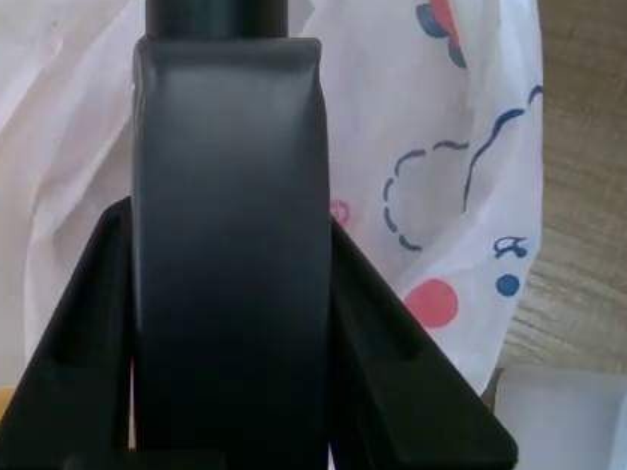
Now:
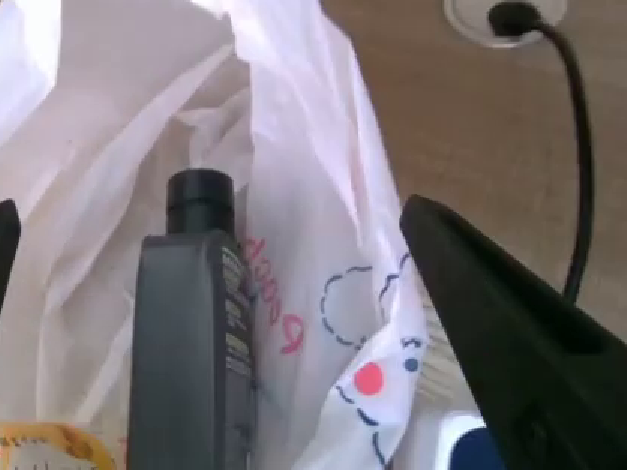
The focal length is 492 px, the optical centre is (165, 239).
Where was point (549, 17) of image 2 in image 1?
out of view
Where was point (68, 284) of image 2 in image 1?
[58, 211]
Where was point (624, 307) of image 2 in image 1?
out of view
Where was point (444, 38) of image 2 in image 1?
out of view
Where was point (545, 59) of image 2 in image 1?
out of view
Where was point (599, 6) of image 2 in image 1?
out of view
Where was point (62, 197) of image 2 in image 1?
[47, 99]
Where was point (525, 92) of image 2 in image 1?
out of view
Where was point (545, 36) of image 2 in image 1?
out of view
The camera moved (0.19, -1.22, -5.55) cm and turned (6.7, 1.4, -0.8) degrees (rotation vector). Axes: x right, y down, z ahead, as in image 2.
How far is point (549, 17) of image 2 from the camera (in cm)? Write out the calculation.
In image 1: out of view, so can't triangulate
Estimated depth ≈ 25.9 cm
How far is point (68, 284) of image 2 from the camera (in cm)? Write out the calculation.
In image 1: (58, 211)
Lens distortion: small
Without the rotation = (58, 211) rotated by (-6.7, -1.4, 0.8) degrees = (45, 267)
Disparity in x = 45 - 68 = -23 px
Pixels from centre = 45 - 165 = -120 px
Depth = (focal length * move right - pixels from centre * move ahead) / disparity = (492 * 0.19 - (-120) * (-5.55)) / (-23) = (93.48 - 666) / (-23) = -572.52 / (-23) = 24.9 cm
